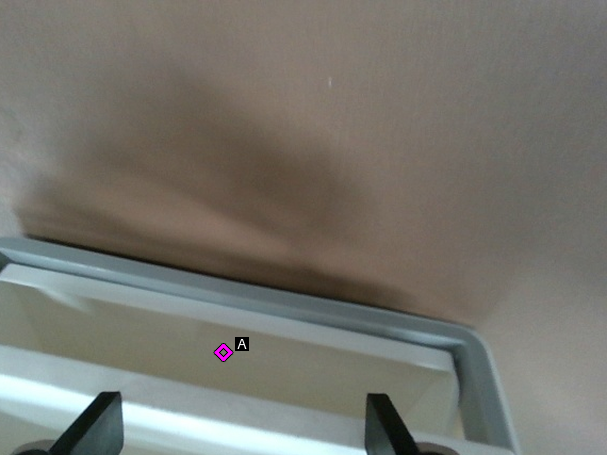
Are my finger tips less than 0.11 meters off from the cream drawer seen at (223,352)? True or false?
True
